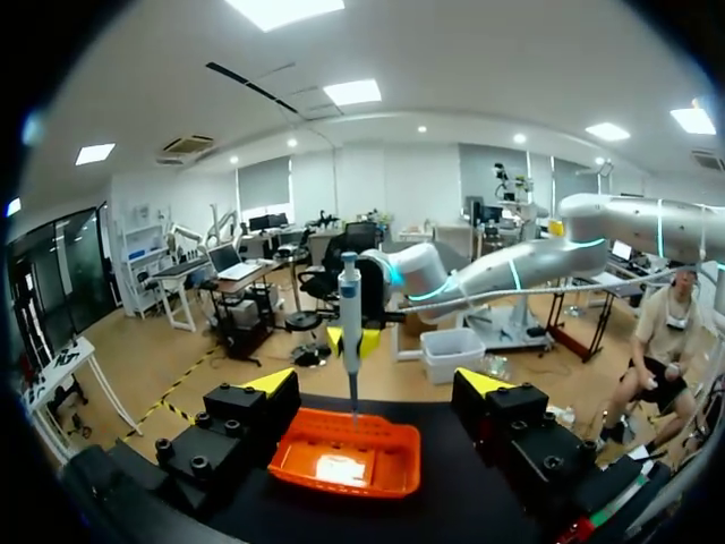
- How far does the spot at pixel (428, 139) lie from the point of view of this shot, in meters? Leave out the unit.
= 4.172
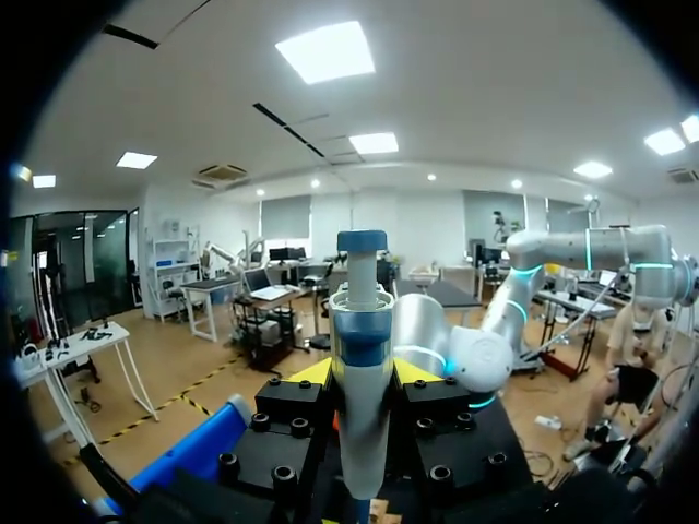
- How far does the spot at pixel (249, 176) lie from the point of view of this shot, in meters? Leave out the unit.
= 3.874
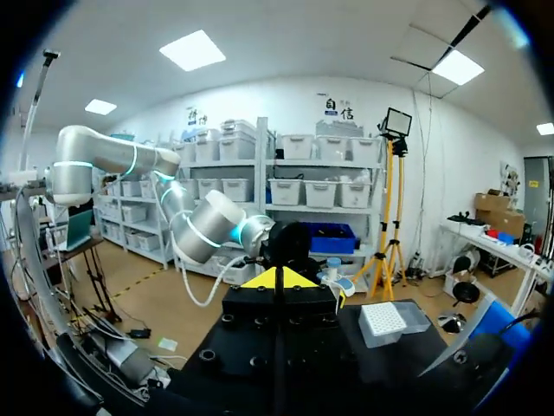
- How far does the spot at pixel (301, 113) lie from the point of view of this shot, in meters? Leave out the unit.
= 2.082
